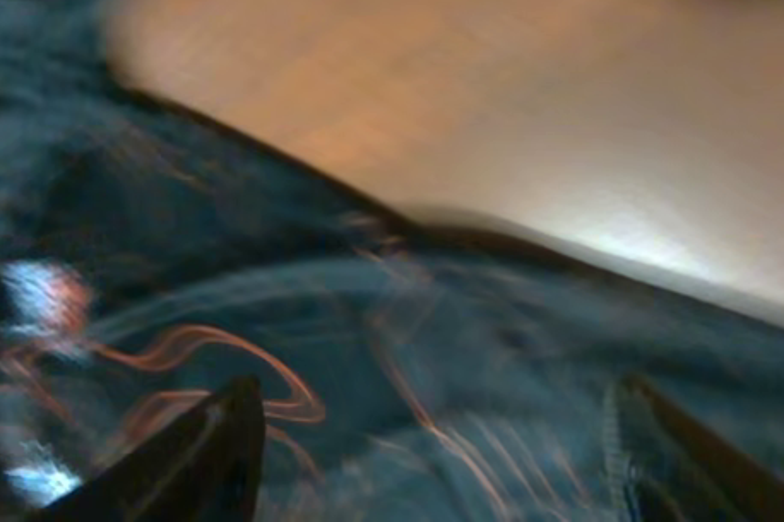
range to the cloth at (173, 264) from gripper tips = 23.7 centimeters
